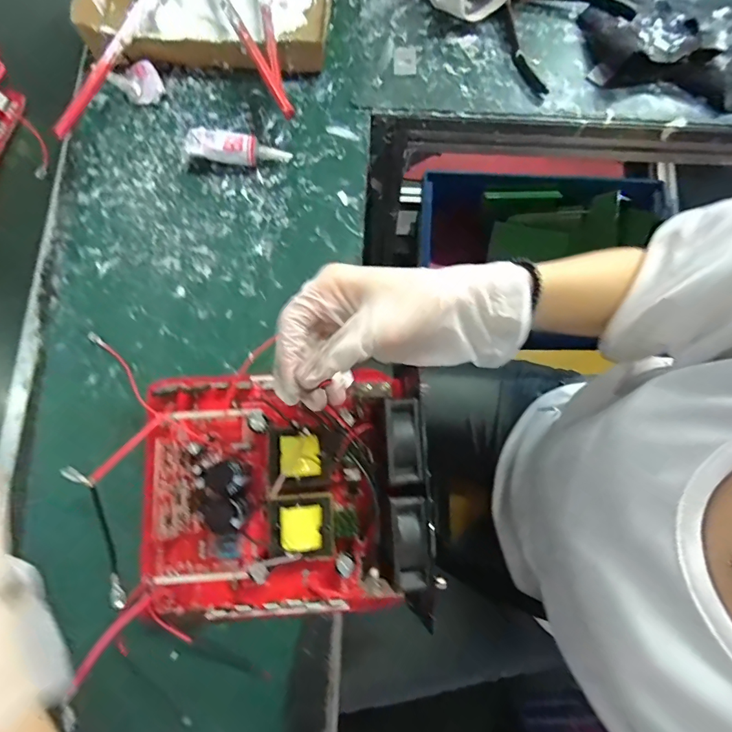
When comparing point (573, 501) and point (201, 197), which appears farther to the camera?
point (201, 197)

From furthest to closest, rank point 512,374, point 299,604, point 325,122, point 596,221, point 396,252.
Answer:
point 396,252 → point 596,221 → point 512,374 → point 325,122 → point 299,604

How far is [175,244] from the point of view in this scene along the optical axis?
14.65 inches

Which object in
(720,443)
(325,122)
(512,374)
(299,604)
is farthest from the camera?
(512,374)

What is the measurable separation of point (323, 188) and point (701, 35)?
0.374 m

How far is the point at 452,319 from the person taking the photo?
25.2 centimetres

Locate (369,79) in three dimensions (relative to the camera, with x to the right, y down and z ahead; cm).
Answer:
(0.4, -27.7, 40.5)

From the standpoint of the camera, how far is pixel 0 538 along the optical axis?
18.2cm

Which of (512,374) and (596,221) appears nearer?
(512,374)

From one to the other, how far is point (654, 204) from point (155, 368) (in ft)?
3.361

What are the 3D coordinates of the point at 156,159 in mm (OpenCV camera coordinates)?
(-193, -190, 383)

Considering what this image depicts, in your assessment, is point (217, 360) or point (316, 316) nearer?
point (316, 316)

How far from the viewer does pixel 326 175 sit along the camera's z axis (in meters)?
0.389

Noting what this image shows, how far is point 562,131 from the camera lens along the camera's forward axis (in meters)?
0.405

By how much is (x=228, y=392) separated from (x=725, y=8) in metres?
0.565

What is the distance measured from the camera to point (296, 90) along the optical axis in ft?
1.322

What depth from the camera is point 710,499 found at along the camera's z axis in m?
0.190

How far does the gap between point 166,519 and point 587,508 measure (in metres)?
0.286

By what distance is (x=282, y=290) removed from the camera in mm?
368

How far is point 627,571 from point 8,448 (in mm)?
445

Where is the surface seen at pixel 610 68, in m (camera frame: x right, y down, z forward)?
(0.229, -0.280, 0.393)

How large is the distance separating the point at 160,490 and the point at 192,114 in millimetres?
340

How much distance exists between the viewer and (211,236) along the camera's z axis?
375mm
